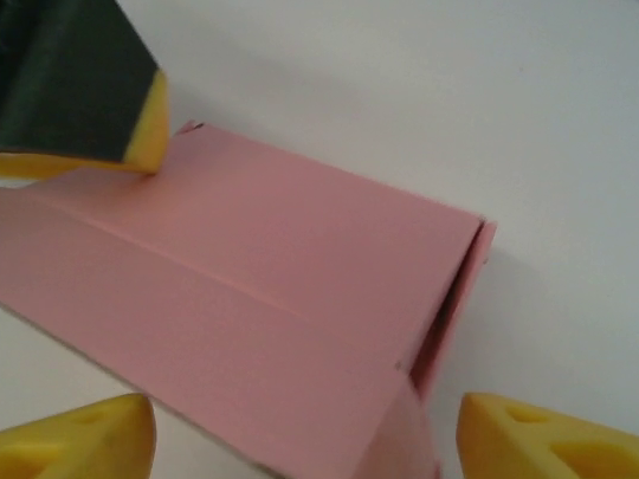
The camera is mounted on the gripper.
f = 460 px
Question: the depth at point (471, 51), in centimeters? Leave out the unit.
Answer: 34.9

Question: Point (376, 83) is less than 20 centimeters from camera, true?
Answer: nope

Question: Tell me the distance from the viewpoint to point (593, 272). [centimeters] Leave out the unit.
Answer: 23.8

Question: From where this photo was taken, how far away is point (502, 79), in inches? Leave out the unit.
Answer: 13.0

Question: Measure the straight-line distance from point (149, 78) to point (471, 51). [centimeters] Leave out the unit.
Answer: 27.7

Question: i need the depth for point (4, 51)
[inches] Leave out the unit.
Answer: 4.6

